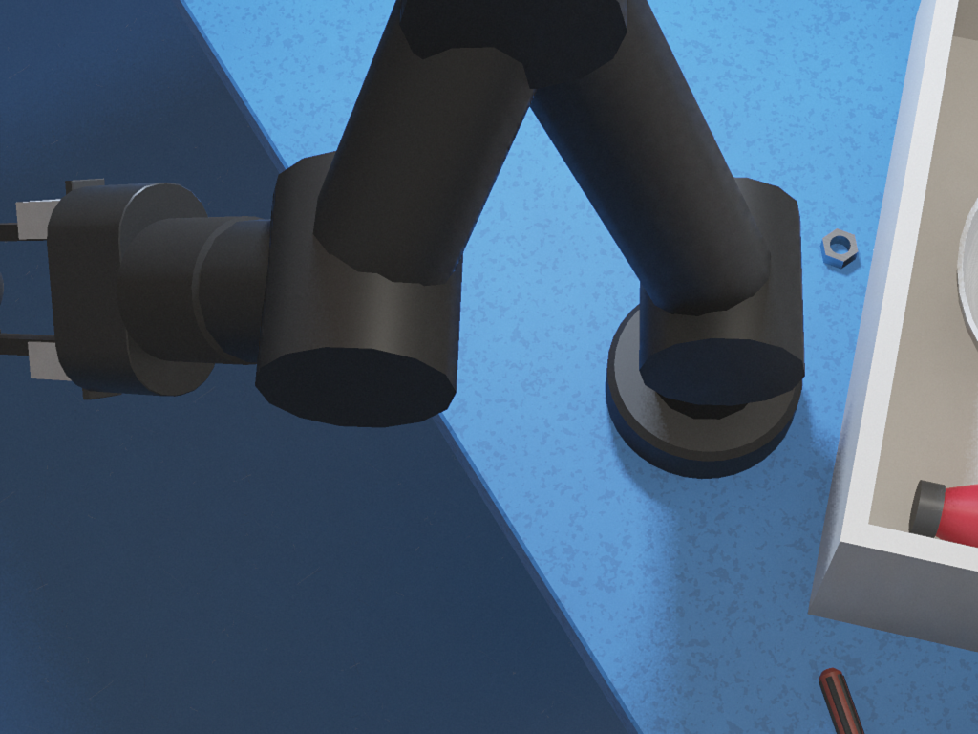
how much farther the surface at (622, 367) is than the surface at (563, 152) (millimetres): 251
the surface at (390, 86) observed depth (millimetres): 762
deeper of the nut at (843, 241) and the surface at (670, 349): nut at (843, 241)
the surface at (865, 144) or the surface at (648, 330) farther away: surface at (865, 144)
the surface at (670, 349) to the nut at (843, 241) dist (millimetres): 236
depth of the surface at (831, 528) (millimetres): 1040
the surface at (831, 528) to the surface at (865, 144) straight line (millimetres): 277
